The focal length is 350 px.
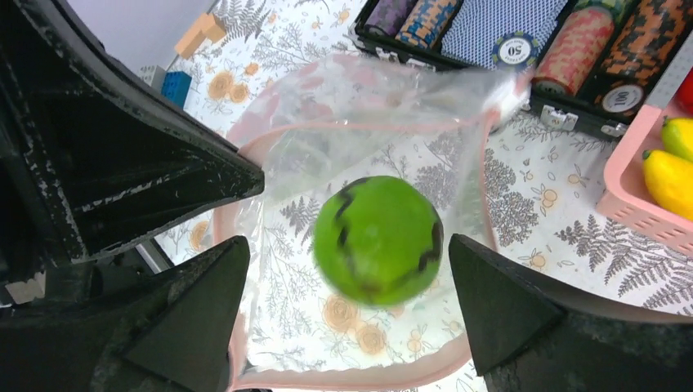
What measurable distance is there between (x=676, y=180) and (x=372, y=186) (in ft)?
0.710

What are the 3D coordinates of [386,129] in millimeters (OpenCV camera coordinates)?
(41, -78, 391)

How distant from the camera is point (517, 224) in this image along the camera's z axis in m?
0.321

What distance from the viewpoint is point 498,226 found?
0.326 metres

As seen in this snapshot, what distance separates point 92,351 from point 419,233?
153mm

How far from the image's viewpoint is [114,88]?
109 mm

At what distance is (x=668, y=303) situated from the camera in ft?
0.879

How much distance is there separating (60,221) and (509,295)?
0.144m

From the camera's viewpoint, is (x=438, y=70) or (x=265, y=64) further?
(x=265, y=64)

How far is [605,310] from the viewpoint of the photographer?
71 millimetres

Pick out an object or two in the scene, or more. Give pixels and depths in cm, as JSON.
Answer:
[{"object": "pink strip", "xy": [359, 376], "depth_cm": 34.0}, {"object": "green watermelon", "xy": [378, 242], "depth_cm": 18.1}]

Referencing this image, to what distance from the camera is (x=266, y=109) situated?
45.8cm

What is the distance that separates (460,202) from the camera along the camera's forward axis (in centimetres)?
34.4

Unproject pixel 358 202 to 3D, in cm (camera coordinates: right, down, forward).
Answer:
(0.5, 0.1, 19.1)

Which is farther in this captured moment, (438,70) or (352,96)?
(352,96)

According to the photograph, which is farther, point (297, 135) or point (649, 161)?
point (297, 135)

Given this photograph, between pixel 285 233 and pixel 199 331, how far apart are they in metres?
0.310

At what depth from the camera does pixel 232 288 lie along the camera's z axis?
0.426ft
